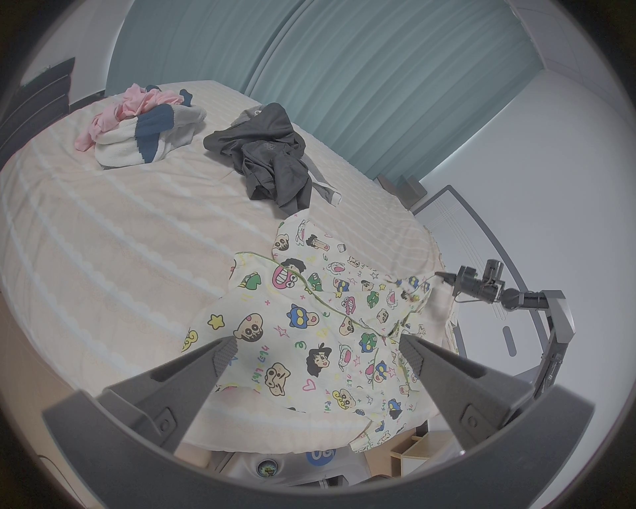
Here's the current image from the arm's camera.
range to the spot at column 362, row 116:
44 inches
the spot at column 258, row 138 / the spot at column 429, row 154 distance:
66 inches
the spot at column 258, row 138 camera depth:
15 inches
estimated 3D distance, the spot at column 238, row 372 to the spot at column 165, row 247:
9 inches
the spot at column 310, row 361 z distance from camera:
10 inches
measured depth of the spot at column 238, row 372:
8 inches
